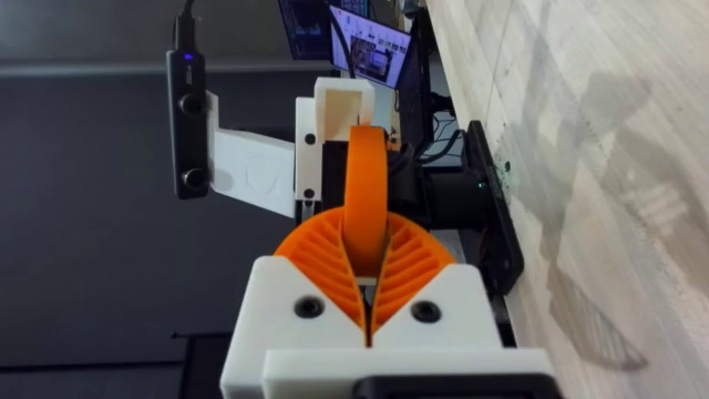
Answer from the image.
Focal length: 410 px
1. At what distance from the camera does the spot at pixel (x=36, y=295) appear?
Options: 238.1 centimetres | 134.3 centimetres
238.1 centimetres
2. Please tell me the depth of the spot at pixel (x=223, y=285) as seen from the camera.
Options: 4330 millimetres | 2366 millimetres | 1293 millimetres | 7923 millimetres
2366 millimetres
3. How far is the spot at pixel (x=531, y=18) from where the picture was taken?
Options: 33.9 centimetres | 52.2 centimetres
33.9 centimetres
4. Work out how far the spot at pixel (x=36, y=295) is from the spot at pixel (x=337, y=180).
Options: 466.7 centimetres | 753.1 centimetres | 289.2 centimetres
289.2 centimetres
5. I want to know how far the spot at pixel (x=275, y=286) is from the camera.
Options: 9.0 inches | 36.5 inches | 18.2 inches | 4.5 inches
4.5 inches
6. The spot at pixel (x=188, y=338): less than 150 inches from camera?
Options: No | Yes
Yes
